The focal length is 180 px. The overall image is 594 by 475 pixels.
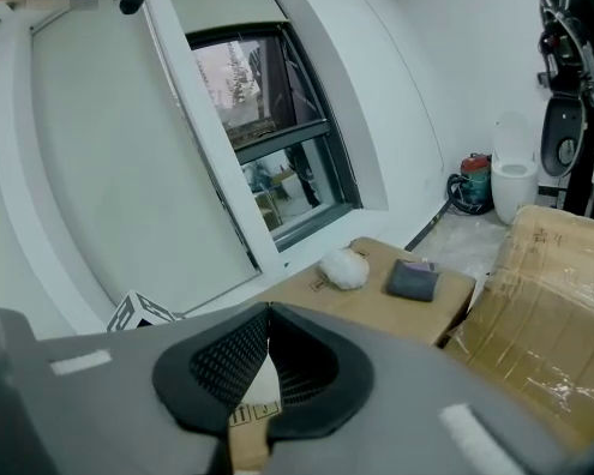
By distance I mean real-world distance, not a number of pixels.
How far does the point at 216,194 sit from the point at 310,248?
1.958ft

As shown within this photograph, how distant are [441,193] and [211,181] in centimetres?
184.4

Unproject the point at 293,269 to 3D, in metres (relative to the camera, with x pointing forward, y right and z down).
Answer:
(0.942, -0.017, 0.164)

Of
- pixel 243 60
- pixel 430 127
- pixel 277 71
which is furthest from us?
pixel 430 127

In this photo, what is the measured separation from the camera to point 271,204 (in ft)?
4.38

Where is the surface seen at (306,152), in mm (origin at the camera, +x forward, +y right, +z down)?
(1378, 89, -676)

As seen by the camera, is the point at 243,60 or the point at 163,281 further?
the point at 243,60

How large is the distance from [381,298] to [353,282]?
3.52 inches

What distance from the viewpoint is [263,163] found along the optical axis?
3.975ft

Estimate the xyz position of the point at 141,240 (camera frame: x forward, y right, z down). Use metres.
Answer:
(0.683, -0.732, 0.029)

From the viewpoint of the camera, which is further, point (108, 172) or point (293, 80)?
point (293, 80)

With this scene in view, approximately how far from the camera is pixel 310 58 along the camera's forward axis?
2.764 feet

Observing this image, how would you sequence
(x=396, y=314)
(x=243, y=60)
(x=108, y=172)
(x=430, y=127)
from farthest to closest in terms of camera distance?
(x=430, y=127) > (x=243, y=60) > (x=108, y=172) > (x=396, y=314)

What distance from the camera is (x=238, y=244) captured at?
899mm

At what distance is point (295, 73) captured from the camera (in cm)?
97.4

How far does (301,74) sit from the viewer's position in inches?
36.94

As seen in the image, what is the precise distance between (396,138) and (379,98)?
270 mm

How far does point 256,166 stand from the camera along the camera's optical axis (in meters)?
1.19

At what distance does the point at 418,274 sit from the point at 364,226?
64.4cm

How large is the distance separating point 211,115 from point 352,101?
777mm

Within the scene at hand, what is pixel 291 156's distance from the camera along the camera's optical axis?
1306 mm

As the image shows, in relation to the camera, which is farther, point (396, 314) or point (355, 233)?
point (355, 233)

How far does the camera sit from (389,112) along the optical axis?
3.127ft
